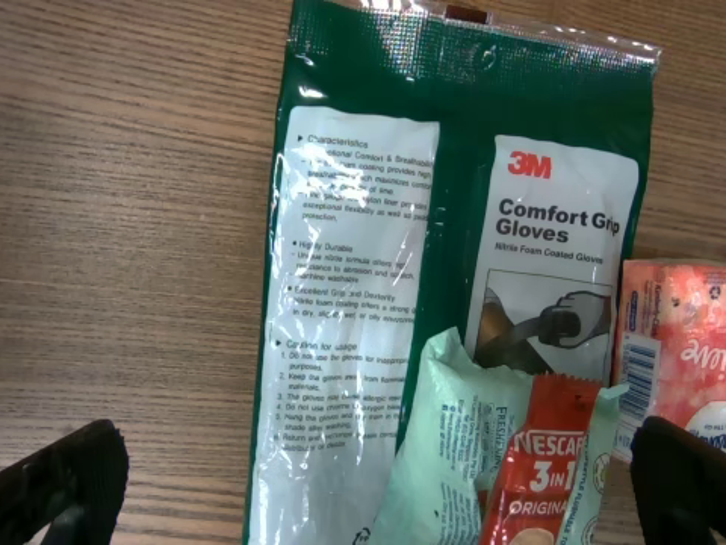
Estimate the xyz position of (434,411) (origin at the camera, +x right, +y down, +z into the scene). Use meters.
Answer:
(0.021, 0.041, 0.143)

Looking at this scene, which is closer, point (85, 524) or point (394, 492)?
point (85, 524)

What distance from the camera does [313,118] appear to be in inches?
6.49

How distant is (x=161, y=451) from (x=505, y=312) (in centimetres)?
13.3

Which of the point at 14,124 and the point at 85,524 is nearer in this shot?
the point at 85,524

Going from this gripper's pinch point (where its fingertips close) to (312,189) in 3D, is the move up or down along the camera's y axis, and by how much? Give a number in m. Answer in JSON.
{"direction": "up", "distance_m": 0.061}

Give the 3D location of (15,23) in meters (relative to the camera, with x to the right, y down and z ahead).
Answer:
(-0.114, -0.082, 0.164)

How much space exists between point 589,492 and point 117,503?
0.129 meters

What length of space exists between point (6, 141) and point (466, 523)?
0.188 metres

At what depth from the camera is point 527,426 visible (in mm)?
131

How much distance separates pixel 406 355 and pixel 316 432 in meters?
0.040

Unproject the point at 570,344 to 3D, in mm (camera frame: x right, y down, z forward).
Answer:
(75, 26, 174)

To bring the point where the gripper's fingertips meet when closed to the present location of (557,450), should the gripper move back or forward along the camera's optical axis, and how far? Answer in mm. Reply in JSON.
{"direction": "forward", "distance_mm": 36}

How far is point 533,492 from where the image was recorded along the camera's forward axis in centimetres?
12.9

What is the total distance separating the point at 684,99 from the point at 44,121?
234 millimetres

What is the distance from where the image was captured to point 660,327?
161mm

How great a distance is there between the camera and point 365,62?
0.558 feet

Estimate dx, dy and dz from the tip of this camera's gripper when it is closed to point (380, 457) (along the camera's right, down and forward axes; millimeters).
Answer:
(3, 31, 77)

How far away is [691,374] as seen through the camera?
0.531 ft

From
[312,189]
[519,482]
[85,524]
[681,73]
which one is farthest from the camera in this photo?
[681,73]

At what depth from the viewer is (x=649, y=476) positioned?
0.086 metres

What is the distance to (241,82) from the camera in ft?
0.563

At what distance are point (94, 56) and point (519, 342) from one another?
6.92 inches

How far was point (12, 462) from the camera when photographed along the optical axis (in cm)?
17.4

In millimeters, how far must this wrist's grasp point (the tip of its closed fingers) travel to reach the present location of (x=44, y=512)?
54

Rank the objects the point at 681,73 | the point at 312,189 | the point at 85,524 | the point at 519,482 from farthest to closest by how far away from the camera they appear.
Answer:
the point at 681,73
the point at 312,189
the point at 519,482
the point at 85,524
